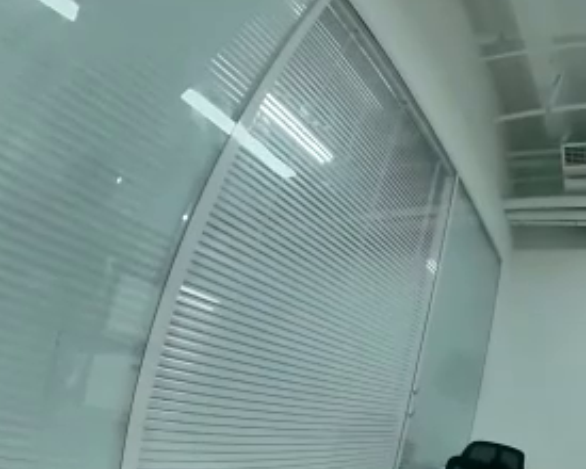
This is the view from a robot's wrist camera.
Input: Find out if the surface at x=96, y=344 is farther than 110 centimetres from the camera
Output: No.
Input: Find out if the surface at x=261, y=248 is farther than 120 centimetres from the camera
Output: No.
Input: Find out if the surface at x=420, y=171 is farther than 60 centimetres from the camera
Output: Yes.
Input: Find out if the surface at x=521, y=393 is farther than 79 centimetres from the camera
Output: Yes.
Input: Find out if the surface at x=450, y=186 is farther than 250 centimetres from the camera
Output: No.
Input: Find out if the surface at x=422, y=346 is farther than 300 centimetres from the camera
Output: No.
